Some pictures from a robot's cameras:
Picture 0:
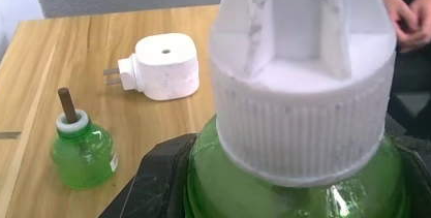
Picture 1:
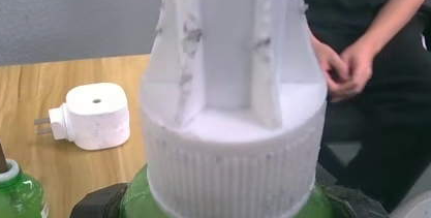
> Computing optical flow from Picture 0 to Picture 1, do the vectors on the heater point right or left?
left
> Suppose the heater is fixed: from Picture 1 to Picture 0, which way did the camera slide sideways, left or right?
left
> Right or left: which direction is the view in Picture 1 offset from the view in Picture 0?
right
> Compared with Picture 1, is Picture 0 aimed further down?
yes
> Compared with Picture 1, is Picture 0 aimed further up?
no
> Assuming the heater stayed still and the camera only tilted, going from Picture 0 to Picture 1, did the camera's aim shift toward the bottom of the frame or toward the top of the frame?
toward the top of the frame
